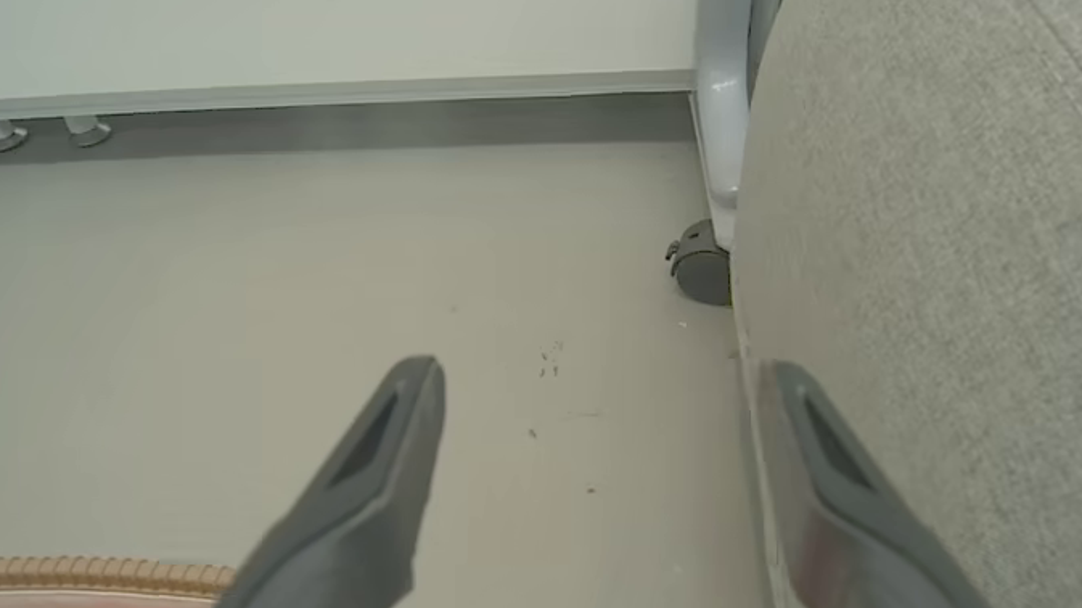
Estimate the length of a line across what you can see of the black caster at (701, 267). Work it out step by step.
Real size ≈ 6.0 cm
Opposite edges: (682, 233), (723, 306)
Apparent size = √((723 − 682)² + (306 − 233)²) = 84 px
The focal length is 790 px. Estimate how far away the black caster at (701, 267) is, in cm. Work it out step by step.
Depth = focal length × real size / apparent size = 790 × 6.0 / 84 = 56.4 cm
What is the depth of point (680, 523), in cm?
45.3
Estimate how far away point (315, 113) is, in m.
0.765
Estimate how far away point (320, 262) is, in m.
0.623
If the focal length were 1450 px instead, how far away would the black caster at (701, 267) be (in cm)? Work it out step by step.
Depth = focal length × real size / apparent size = 1450 × 6.0 / 84 = 103.6 cm
